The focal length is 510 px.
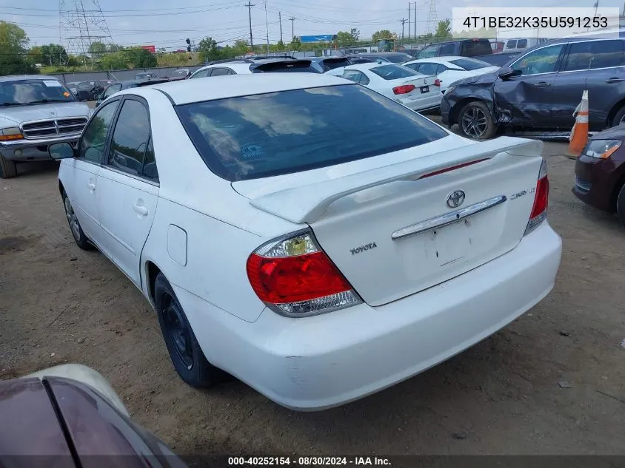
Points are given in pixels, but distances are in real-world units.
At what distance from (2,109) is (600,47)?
1048 centimetres

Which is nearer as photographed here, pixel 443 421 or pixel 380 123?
pixel 443 421

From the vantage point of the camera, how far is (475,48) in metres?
16.9

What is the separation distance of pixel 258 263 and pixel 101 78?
4777 centimetres

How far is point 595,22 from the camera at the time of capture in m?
16.2

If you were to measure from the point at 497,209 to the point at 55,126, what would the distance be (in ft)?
30.1

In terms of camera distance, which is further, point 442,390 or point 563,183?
point 563,183

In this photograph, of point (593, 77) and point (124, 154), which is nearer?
point (124, 154)

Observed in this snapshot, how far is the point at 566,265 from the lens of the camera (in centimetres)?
412

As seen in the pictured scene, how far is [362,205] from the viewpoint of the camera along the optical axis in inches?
80.3

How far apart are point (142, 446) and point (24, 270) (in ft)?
14.1

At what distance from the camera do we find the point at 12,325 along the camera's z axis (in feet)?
12.9

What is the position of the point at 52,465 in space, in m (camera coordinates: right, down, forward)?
(-0.62, 0.55, 1.23)

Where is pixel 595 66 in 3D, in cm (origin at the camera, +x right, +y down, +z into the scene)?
(441, -262, 804)

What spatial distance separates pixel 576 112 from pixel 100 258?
7.03 meters

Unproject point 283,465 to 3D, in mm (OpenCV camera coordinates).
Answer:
(-132, 1074, 2385)

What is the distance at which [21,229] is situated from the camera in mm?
6393

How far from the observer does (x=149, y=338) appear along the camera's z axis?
358 cm

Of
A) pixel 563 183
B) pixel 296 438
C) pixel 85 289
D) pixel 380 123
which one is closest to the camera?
pixel 296 438

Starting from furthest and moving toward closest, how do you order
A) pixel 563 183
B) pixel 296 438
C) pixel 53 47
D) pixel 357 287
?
pixel 53 47 > pixel 563 183 > pixel 296 438 > pixel 357 287

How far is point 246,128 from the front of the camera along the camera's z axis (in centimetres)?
282

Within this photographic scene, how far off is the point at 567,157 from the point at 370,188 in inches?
258

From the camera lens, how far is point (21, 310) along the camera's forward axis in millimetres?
4181
